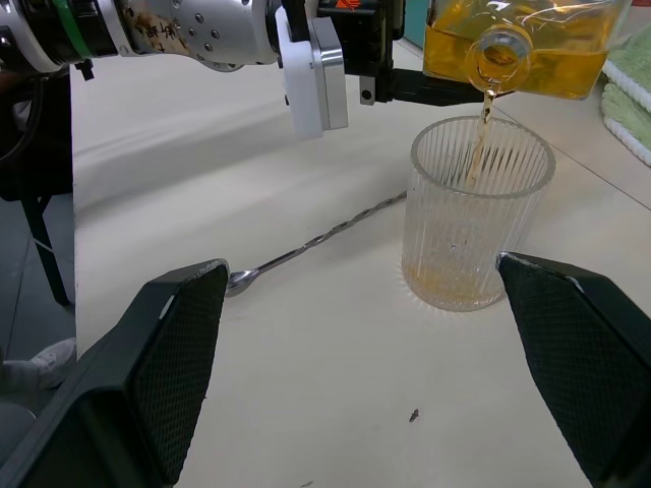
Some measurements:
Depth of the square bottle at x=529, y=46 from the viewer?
17.7 cm from the camera.
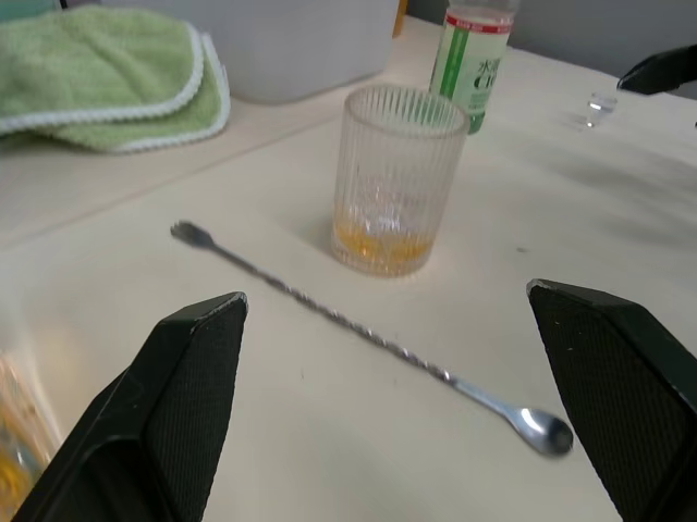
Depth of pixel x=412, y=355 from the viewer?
22.8 cm from the camera.
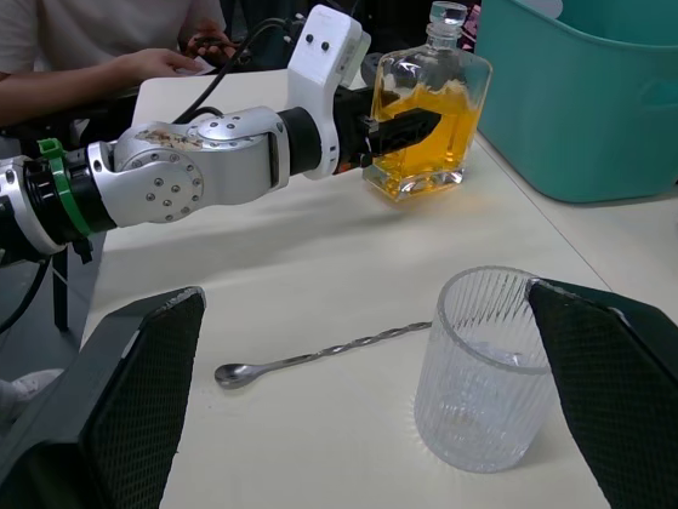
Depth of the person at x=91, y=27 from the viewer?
85.7 cm from the camera.
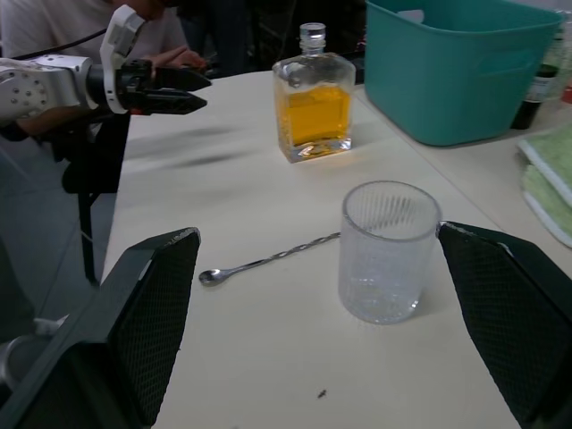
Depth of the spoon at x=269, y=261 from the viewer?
33.1 cm from the camera.
